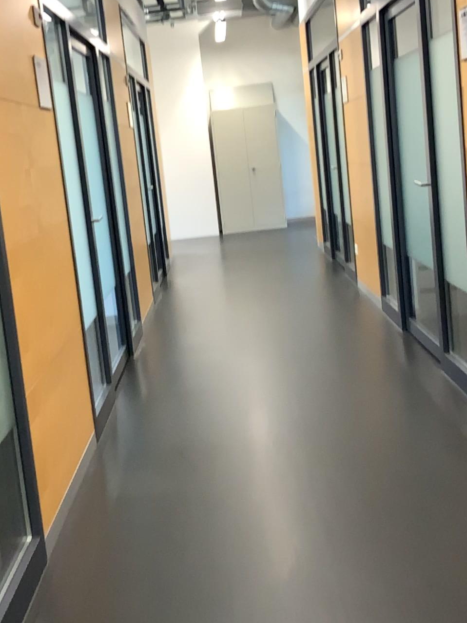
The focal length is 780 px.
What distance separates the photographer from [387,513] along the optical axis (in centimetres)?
284

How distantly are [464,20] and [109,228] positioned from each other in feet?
7.52

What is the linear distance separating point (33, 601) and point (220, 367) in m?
2.45

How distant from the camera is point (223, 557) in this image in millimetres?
2639

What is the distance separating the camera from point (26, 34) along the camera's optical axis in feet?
10.1

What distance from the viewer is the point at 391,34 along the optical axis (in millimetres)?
4522

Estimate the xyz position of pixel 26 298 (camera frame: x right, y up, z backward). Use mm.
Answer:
(-738, 48, -2754)

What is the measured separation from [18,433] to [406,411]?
1.97m

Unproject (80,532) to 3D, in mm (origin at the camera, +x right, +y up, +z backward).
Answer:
(-556, -799, -2892)

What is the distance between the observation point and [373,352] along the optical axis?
4855mm

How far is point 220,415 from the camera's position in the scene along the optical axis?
3.99m

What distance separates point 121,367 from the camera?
4664mm

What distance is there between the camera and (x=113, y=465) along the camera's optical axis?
3.48 metres

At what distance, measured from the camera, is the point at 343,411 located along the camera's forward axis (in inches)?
153

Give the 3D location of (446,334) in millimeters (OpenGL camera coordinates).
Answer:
(1227, -128, -4620)
